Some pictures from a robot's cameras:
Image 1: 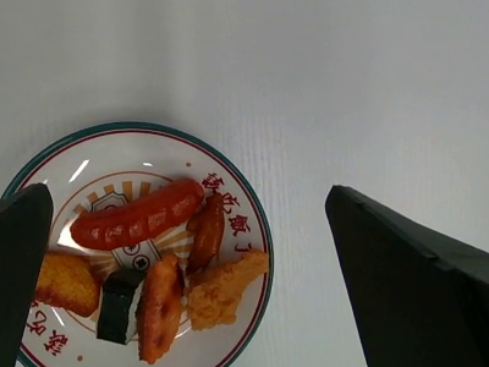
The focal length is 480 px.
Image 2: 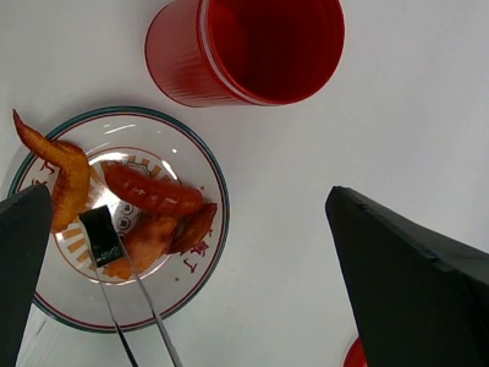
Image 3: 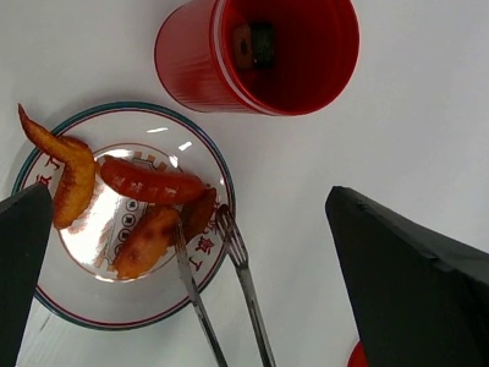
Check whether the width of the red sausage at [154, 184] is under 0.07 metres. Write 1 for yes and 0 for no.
1
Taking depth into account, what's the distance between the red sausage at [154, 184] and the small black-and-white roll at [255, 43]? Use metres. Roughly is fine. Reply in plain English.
Between the red sausage at [154, 184] and the small black-and-white roll at [255, 43], the distance is 0.15 metres.
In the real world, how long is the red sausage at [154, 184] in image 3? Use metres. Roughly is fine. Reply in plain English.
Taking its longest dimension, the red sausage at [154, 184] in image 3 measures about 0.09 metres.
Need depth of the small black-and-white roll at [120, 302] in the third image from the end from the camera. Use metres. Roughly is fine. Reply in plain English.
The distance between the lens and the small black-and-white roll at [120, 302] in the third image from the end is 0.30 metres.
